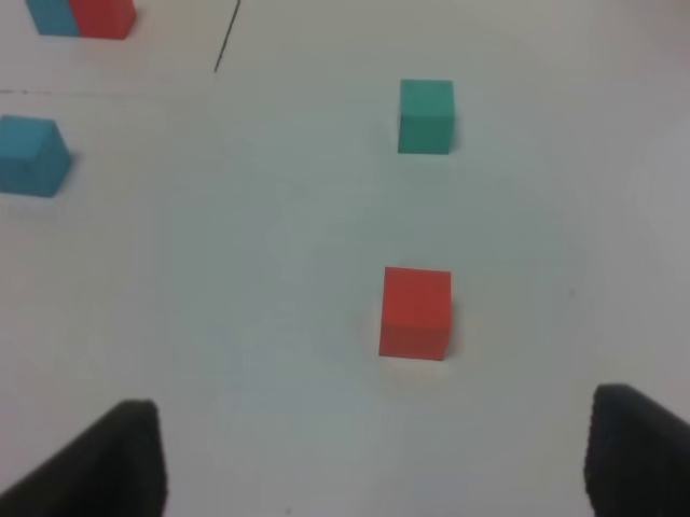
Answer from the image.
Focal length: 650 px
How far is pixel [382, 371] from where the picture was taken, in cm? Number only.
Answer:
40.0
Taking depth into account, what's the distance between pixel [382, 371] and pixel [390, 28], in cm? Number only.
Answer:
37.2
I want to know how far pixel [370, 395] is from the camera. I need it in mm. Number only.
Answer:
390
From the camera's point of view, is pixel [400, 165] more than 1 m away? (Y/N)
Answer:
N.
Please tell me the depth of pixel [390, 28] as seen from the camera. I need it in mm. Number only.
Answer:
632
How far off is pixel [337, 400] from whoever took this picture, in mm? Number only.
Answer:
388
